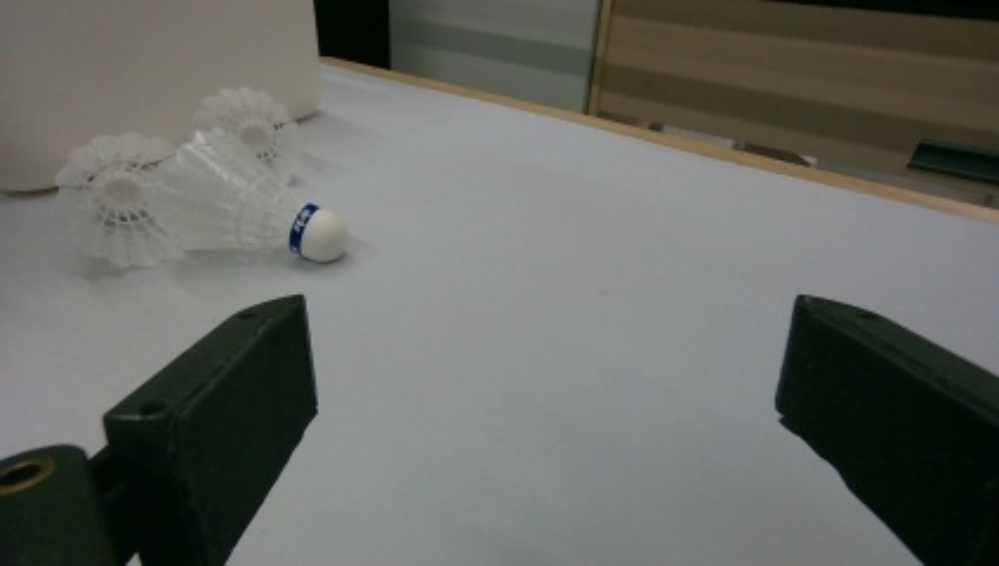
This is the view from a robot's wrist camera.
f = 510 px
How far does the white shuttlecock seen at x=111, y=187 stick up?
5.3 cm

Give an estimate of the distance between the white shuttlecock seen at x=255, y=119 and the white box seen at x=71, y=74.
9.9 cm

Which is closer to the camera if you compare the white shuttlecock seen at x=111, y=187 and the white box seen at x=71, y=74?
the white shuttlecock

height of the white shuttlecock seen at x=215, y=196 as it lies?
5.1 cm

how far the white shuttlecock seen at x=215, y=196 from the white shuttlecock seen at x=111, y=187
4.3 cm

